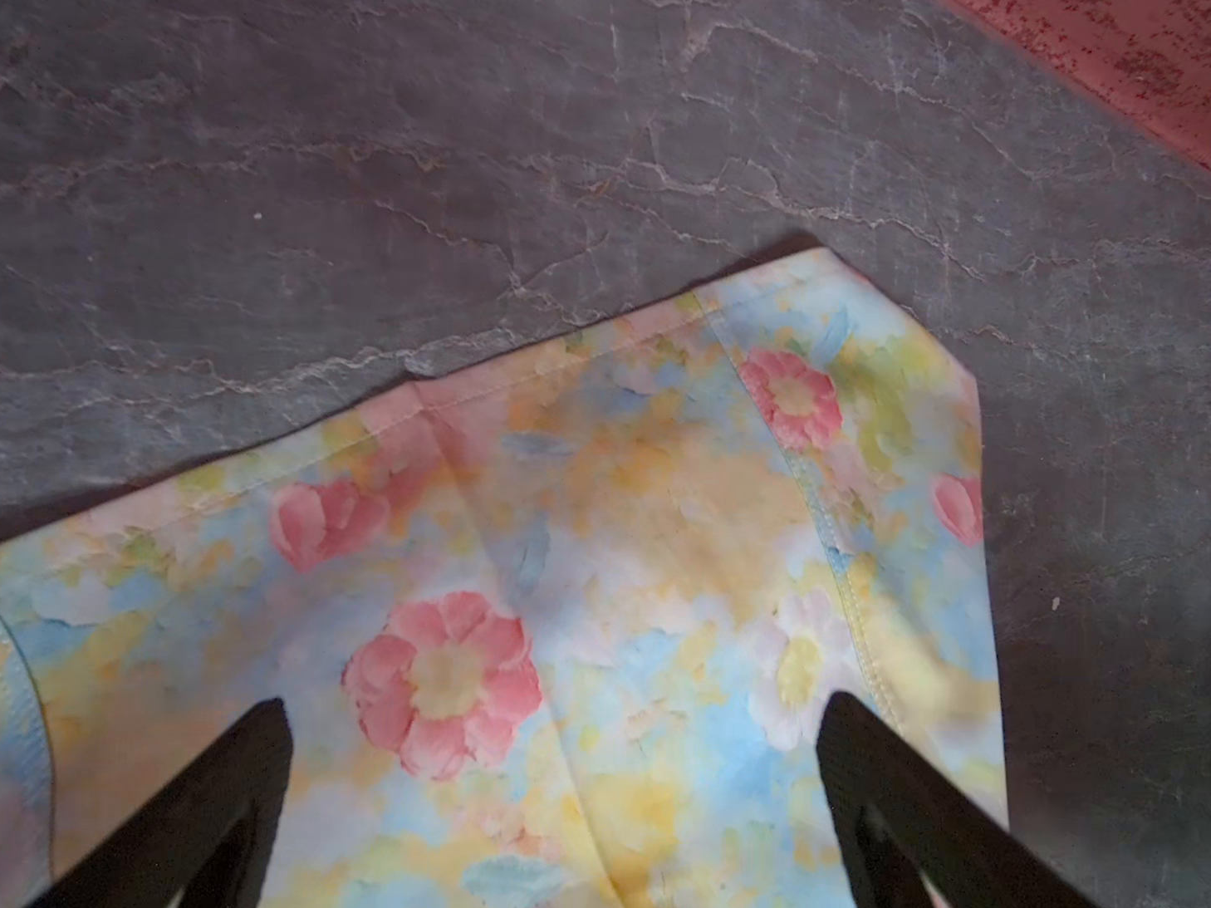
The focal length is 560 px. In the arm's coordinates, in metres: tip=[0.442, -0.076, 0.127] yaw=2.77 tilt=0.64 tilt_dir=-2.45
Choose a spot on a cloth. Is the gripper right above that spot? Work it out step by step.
Cloth: at (556, 580)
Where the gripper would land: (467, 610)
Offset right in the image ≈ 0.028 m
Offset up in the image ≈ 0.007 m
Image right, in the arm's axes = (cos(yaw), sin(yaw)) = (cos(2.77), sin(2.77)) = (-0.932, 0.363)
Image up, in the arm's axes = (-sin(yaw), cos(yaw)) = (-0.363, -0.932)
Move = offset right · image right + offset up · image up = 0.028 · (-0.932, 0.363) + 0.007 · (-0.363, -0.932) = (-0.029, 0.004) m
Target = tip + move = (0.442, -0.076) + (-0.029, 0.004) = (0.413, -0.072) m
Length of the move = √((-0.029)² + 0.004²) = 0.029 m
Lined up (within 0.02 m)? 0.029 ≥ 0.02, so no
